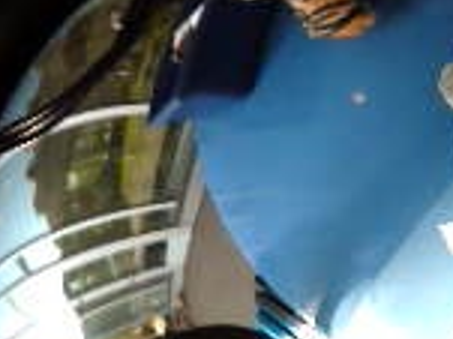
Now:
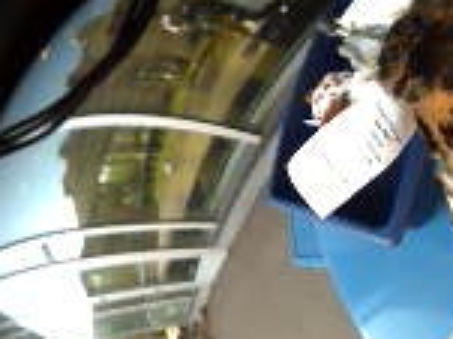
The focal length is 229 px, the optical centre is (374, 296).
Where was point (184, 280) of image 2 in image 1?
[156, 266]
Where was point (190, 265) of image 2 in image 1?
[160, 249]
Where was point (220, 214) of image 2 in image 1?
[177, 192]
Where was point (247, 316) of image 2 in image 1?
[219, 290]
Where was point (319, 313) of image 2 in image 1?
hidden
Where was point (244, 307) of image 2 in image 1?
[215, 282]
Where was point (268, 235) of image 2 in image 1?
hidden
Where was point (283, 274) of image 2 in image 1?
hidden
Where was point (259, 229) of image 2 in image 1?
hidden
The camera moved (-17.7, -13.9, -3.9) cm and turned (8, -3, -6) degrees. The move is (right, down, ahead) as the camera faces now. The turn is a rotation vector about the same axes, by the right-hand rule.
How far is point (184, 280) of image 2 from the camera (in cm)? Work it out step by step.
In image 1: (156, 266)
Lens distortion: too large to triangulate
Depth by eye ≈ 259.4 cm
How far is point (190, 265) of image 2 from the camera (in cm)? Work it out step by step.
In image 1: (160, 249)
Lens distortion: too large to triangulate
Depth by eye ≈ 241.9 cm
